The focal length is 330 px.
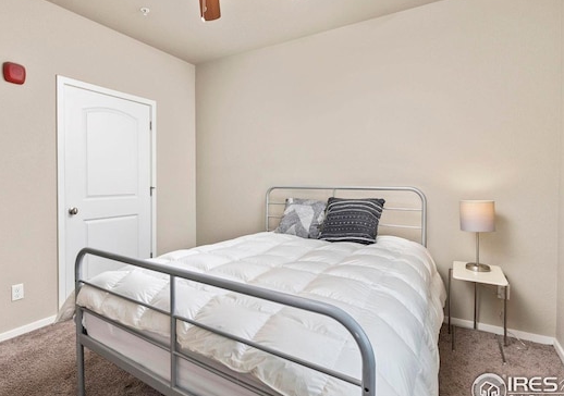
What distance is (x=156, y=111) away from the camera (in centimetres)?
341

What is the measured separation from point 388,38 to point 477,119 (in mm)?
983

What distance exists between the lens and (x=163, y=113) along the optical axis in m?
3.52

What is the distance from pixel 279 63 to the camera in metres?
3.37

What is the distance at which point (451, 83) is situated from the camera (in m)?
2.66

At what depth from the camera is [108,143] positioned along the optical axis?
2936mm

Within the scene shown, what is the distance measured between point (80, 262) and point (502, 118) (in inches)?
114

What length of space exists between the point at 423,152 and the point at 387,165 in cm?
29

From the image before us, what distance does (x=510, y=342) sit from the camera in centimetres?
247

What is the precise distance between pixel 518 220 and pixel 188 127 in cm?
327

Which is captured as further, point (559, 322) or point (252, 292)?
point (559, 322)

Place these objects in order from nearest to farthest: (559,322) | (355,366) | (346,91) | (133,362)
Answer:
(355,366) → (133,362) → (559,322) → (346,91)

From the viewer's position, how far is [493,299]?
2.60 metres

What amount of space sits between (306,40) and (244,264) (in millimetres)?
2414

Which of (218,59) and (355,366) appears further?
(218,59)

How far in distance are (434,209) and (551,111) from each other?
0.97 m

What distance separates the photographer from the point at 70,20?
2.61m

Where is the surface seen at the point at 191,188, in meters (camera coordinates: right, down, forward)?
(-1.11, -0.11, 3.92)

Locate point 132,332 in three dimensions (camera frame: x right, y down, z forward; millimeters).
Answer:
(-641, 573, 1370)

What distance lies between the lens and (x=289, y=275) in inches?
63.6

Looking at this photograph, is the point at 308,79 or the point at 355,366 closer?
the point at 355,366

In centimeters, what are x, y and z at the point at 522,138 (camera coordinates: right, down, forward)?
(168, -42, 246)

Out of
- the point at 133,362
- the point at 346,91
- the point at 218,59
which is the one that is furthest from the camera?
the point at 218,59
